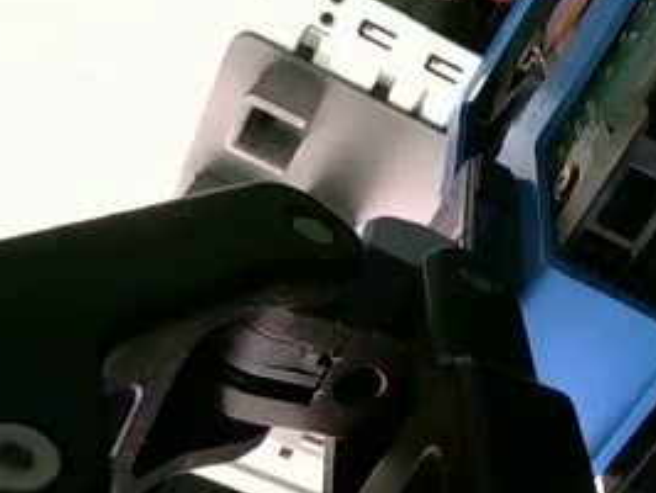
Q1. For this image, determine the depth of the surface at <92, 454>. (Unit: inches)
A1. About 2.9 in.

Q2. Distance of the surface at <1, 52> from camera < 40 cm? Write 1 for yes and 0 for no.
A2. 0

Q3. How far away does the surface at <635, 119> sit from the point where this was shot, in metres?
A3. About 0.131 m.

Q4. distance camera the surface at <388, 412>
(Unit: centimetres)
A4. About 11.2 cm.

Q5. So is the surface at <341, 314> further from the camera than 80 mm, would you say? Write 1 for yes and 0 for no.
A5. 1

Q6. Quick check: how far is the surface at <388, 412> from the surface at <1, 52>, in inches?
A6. About 17.6 in.

